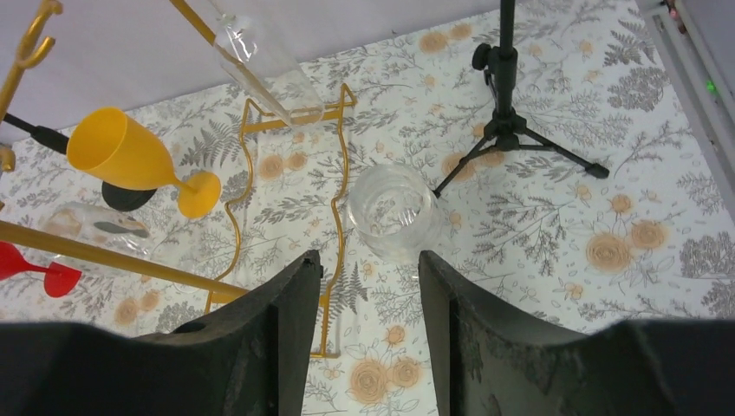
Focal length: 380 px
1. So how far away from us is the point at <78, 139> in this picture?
about 429 mm
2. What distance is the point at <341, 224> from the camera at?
about 474 mm
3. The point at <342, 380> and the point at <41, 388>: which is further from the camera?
the point at <342, 380>
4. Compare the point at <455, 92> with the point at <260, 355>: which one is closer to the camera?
the point at <260, 355>
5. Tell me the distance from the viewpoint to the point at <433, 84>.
about 507 mm
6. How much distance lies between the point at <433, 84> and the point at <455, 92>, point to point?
about 34 mm
